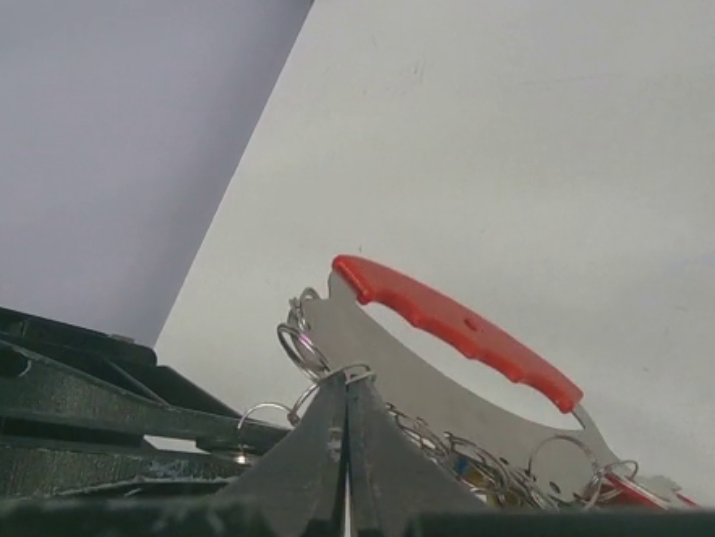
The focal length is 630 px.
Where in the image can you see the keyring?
(315, 357)

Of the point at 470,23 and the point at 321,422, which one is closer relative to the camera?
the point at 321,422

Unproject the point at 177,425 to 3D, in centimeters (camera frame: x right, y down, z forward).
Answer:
(-4.8, 4.2, 16.4)

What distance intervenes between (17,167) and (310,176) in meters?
0.35

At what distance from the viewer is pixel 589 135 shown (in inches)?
19.25

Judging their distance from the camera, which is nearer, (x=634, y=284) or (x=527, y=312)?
(x=634, y=284)

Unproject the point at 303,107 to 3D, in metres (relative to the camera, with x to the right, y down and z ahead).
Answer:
(-0.066, -0.196, 0.796)

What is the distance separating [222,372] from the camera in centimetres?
67.8

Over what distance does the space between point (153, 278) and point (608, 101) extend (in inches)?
24.56

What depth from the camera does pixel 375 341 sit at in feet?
0.59

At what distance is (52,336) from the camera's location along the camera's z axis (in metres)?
0.19

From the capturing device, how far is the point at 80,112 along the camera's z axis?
785mm

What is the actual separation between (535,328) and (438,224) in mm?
146

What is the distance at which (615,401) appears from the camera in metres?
0.39

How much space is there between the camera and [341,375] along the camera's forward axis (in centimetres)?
14.8

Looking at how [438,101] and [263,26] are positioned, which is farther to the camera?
[263,26]

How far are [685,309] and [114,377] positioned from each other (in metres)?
0.34

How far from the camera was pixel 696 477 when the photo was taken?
1.115 feet
